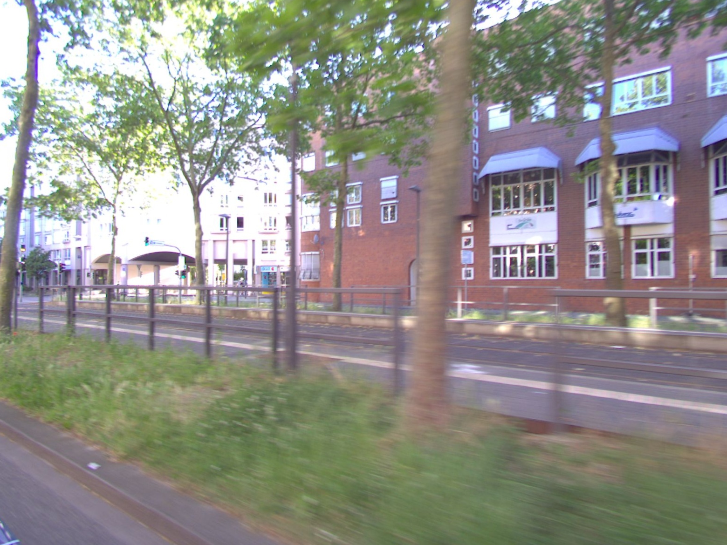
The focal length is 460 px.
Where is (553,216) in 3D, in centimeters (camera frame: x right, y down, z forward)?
(1101, -314, 2767)

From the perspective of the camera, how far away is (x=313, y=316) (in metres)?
16.3

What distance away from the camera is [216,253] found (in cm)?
5479

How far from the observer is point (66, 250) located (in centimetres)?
6513

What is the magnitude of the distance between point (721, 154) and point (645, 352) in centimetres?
1905

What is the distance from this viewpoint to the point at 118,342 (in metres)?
7.52

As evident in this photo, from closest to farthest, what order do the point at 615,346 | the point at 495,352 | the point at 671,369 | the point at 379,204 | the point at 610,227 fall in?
the point at 671,369, the point at 495,352, the point at 615,346, the point at 610,227, the point at 379,204

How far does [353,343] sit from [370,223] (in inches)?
994

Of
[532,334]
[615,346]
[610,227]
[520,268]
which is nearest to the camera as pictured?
[615,346]

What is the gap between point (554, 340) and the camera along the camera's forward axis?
37.4 feet

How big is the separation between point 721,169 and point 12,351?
28.2 metres

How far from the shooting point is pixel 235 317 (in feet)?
61.7

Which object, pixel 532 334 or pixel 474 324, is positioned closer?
pixel 532 334

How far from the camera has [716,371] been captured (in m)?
7.51

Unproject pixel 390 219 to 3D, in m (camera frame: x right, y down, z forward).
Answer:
(1.95, -3.84, 34.43)

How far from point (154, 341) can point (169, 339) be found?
0.25 m

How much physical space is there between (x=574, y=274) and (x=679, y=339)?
57.9 ft

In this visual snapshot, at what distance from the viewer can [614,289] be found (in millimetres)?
3404

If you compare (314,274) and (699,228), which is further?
(314,274)

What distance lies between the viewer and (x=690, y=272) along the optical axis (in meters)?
23.8

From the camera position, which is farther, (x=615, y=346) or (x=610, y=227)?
(x=610, y=227)

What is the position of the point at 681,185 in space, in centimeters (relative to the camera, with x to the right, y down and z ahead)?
(1587, -424, 2410)

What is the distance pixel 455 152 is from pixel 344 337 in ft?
29.6
